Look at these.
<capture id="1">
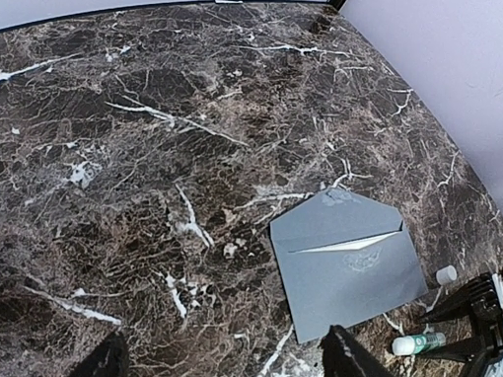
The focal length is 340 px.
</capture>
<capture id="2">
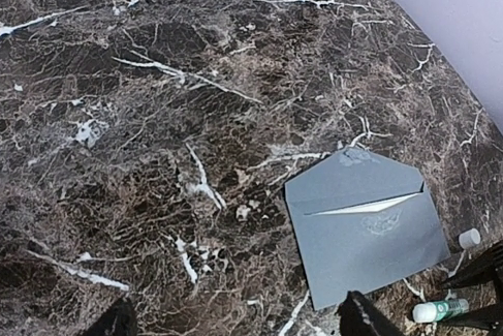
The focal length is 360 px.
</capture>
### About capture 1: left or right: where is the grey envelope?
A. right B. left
A

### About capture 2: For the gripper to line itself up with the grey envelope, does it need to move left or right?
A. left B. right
B

